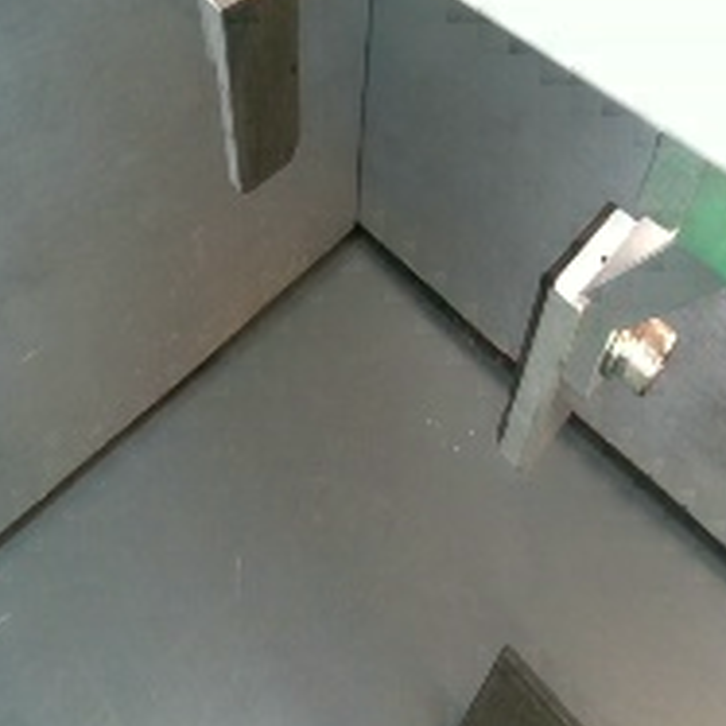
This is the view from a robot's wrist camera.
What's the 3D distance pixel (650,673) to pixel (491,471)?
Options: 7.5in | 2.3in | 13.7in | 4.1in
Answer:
4.1in
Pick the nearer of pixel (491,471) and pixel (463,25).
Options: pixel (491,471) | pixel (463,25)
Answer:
pixel (491,471)
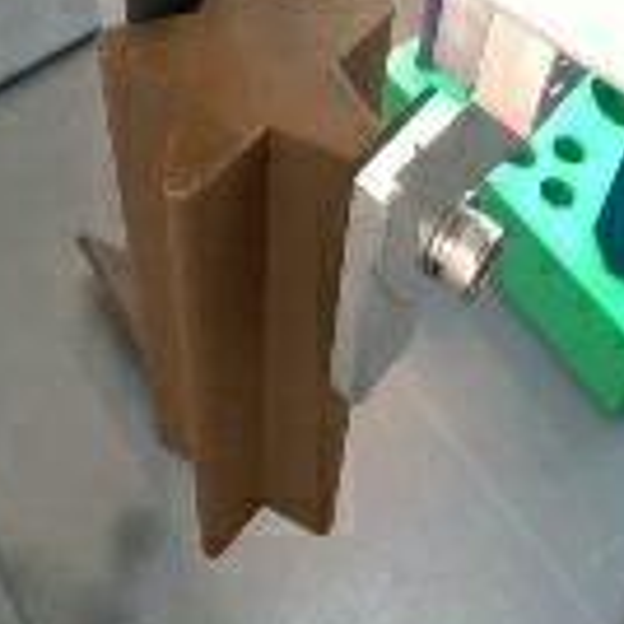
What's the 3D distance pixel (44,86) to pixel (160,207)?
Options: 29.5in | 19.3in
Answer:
19.3in
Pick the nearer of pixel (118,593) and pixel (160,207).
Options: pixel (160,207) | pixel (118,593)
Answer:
pixel (160,207)
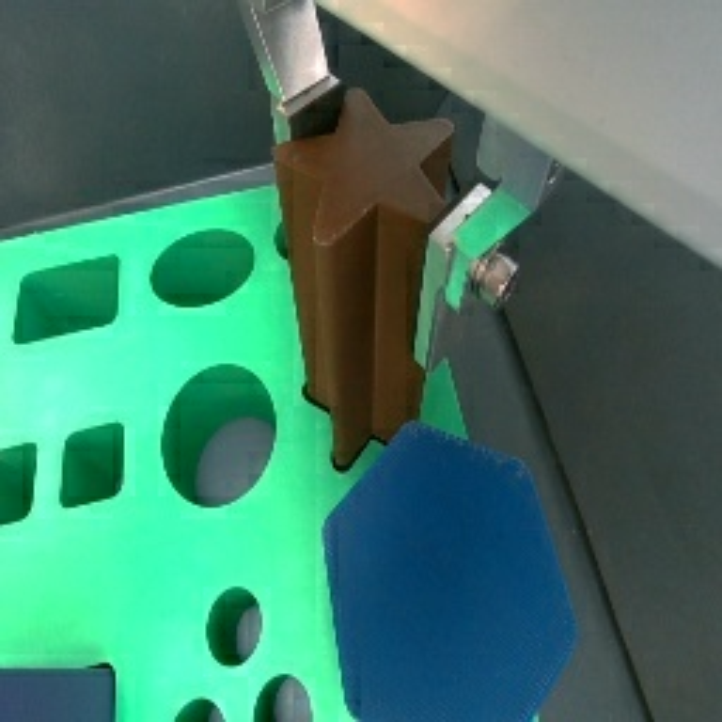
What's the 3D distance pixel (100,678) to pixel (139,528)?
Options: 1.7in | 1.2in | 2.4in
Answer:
1.7in
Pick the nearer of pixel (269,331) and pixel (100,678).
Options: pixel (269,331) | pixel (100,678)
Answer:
pixel (100,678)
